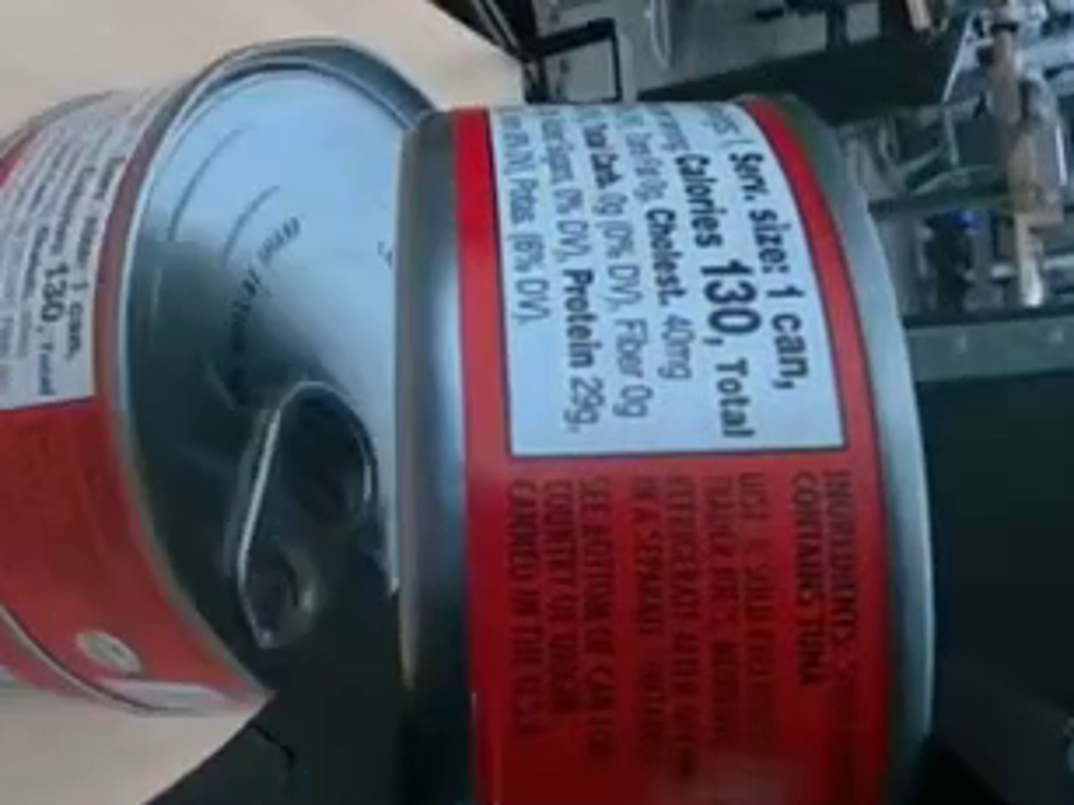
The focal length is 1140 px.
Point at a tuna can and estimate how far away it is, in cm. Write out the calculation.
Position in the image: (662, 453)
Edge pixels: (405, 561), (930, 550)
Size in the image = √((930 − 405)² + (561 − 550)²) = 525 px
Real size ≈ 3.3 cm
Distance from the camera = focal length × real size / size in the image = 1140 × 3.3 / 525 = 7.2 cm
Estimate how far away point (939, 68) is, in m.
1.80
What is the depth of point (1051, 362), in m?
1.28
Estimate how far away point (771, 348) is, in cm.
7.4
